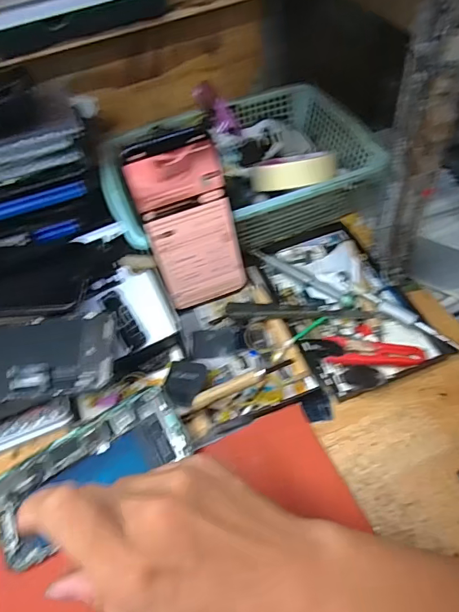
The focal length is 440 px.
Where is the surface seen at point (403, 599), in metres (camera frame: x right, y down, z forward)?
(0.080, 0.134, 0.201)

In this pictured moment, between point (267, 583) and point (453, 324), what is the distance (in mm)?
291

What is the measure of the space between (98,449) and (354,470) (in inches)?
7.70

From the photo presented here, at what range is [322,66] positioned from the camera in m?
0.779

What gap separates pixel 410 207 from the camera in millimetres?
364

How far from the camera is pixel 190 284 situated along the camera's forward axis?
1.355ft

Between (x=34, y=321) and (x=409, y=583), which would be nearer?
(x=409, y=583)

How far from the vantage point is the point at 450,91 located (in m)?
0.287

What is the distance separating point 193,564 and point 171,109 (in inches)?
18.16

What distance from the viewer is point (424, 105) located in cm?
29.6

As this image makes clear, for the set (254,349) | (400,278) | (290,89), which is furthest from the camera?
(290,89)

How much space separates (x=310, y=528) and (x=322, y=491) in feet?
0.327

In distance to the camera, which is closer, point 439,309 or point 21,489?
point 21,489

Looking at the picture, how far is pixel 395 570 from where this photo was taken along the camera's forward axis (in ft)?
0.687

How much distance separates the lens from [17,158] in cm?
38.9

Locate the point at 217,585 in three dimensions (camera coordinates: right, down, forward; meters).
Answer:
(-0.005, 0.122, 0.191)

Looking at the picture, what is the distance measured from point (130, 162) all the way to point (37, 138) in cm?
11.0

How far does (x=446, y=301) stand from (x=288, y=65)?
1.741 feet

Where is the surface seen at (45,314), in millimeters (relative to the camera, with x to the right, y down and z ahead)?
(-153, 7, 365)

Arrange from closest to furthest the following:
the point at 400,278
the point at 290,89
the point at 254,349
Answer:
the point at 254,349, the point at 400,278, the point at 290,89

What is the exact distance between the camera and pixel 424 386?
0.363m

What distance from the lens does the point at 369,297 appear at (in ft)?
1.310

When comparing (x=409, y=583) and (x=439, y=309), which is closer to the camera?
(x=409, y=583)
